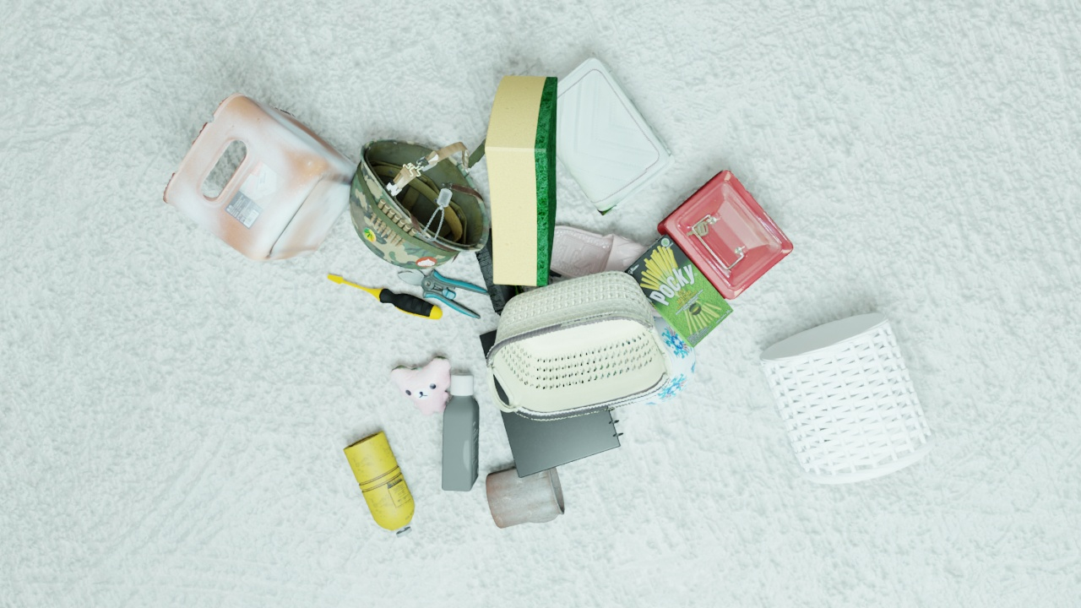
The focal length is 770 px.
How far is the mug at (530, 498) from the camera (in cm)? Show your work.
Edges: (486, 498), (563, 498)
Actual size parallel to the image plane ~ 12.1 cm
Size in pixels = 563 - 486 = 77 px
Distance from the camera = focal length * actual size / size in pixels = 770 * 12.1 / 77 = 121.0 cm
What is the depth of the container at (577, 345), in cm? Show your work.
Edges: (486, 365), (655, 328)
Actual size parallel to the image plane ~ 24.3 cm
Size in pixels = sqrt((655 - 486)**2 + (365 - 328)**2) = 173 px
Distance from the camera = focal length * actual size / size in pixels = 770 * 24.3 / 173 = 108.2 cm
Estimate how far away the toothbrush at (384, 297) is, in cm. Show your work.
Edges: (328, 274), (441, 317)
Actual size parallel to the image plane ~ 19.3 cm
Size in pixels = sqrt((441 - 328)**2 + (317 - 274)**2) = 121 px
Distance from the camera = focal length * actual size / size in pixels = 770 * 19.3 / 121 = 122.8 cm
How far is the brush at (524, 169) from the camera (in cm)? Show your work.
Edges: (522, 76), (519, 286)
Actual size parallel to the image plane ~ 29.1 cm
Size in pixels = sqrt((522 - 519)**2 + (286 - 76)**2) = 210 px
Distance from the camera = focal length * actual size / size in pixels = 770 * 29.1 / 210 = 106.7 cm
